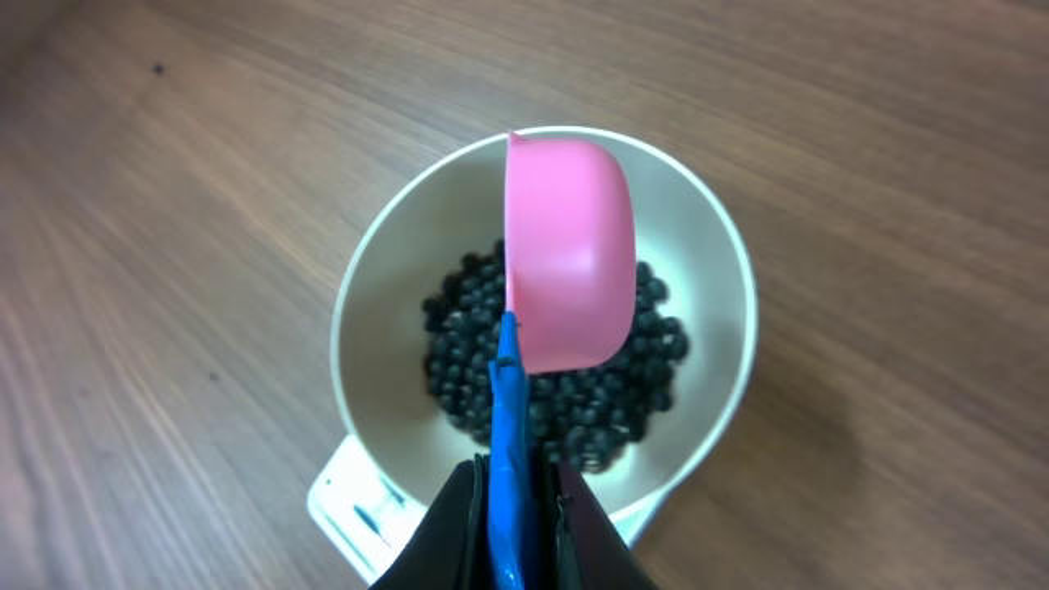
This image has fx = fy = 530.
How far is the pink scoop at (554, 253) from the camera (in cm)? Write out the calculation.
Physical span ≈ 3.5 cm
Endpoints: (505, 253), (635, 253)
Apparent span = 635 - 505 = 130 px
Depth = focal length * physical span / apparent span = 530 * 3.5 / 130 = 14.3 cm
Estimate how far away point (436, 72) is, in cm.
41.6
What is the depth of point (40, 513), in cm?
37.0
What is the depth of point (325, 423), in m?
0.331
